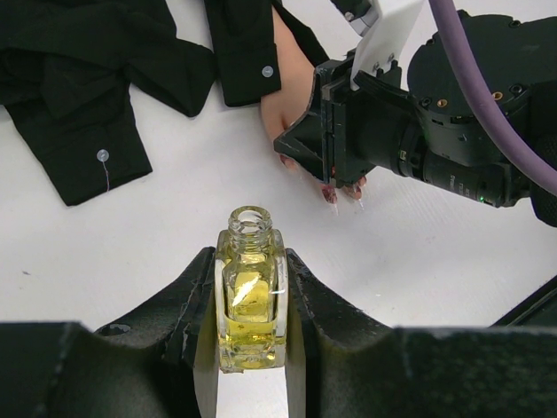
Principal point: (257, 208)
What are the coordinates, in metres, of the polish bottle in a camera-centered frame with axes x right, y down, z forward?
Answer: (-0.002, 0.014, 0.116)
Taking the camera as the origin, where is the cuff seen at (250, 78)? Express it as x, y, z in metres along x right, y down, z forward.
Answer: (-0.007, -0.137, 0.406)
